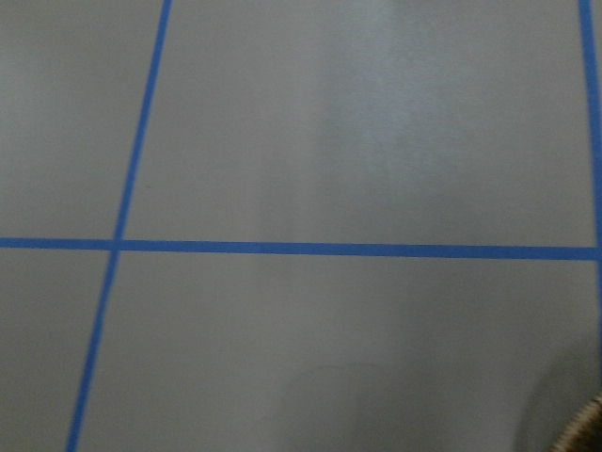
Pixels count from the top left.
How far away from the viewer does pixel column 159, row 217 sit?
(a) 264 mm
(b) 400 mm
(b) 400 mm

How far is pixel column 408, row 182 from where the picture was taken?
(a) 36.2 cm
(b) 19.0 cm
(a) 36.2 cm

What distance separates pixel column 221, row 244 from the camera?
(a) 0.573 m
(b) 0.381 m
(b) 0.381 m

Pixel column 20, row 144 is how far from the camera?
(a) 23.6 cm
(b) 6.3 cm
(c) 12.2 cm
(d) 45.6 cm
(d) 45.6 cm

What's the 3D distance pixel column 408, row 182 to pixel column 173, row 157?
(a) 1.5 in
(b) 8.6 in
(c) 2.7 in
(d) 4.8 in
(b) 8.6 in

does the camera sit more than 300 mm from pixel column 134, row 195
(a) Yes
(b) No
(a) Yes

